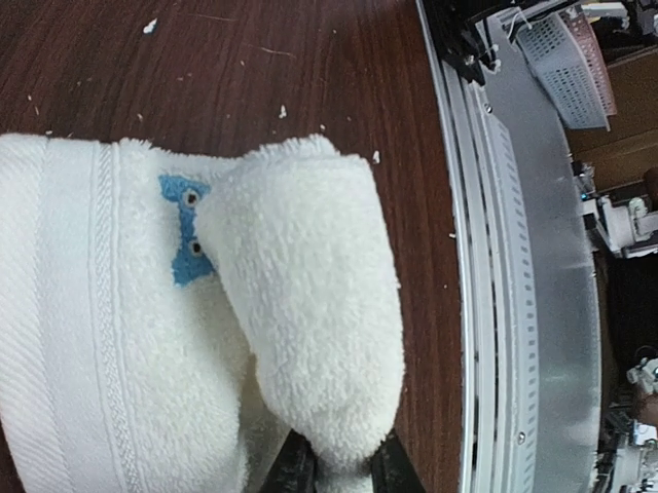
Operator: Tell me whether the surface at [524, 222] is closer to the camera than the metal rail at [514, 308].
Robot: No
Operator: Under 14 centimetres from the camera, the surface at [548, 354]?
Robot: No
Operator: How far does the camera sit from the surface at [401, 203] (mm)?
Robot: About 168 millimetres
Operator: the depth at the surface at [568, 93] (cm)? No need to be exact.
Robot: About 54 centimetres
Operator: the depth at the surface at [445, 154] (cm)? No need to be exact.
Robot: About 21 centimetres
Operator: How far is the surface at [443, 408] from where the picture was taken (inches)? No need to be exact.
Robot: About 6 inches
